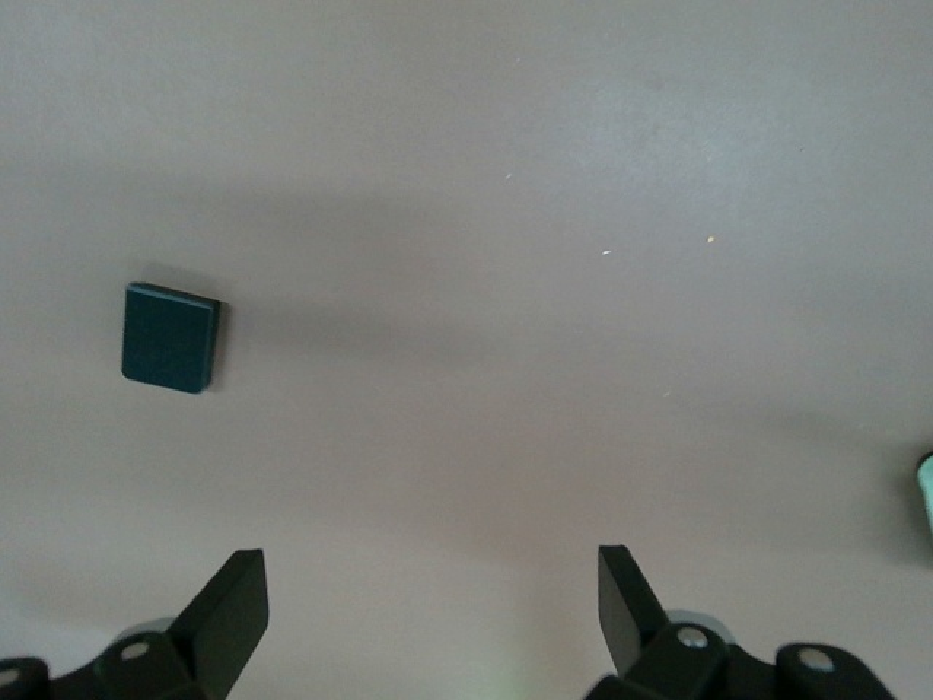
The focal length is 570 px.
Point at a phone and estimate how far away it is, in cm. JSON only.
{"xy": [172, 337], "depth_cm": 46.5}
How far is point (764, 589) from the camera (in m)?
0.55
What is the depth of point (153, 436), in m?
0.51
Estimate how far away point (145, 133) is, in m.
0.43
